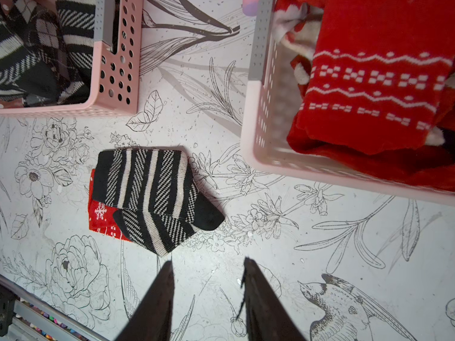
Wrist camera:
Q1. If the robot turned its wrist camera as little as possible so that the red socks at (377,83) just slipped out of view, would it turn right or left?
A1. left

Q2. Consider two statements: the red sock at (101,215) is to the right of the red socks at (377,83), and the red sock at (101,215) is to the left of the red socks at (377,83). Which statement fails, the second claim or the first claim?
A2. the first claim

Q3. Does reaching the red sock at (101,215) with the camera take a longer move than reaching the red socks at (377,83)?
A3. yes

Q4. If a conveyor moved the red sock at (101,215) sideways until it reached the gripper, would it carry the red sock at (101,215) left or right in the camera image?
A4. right

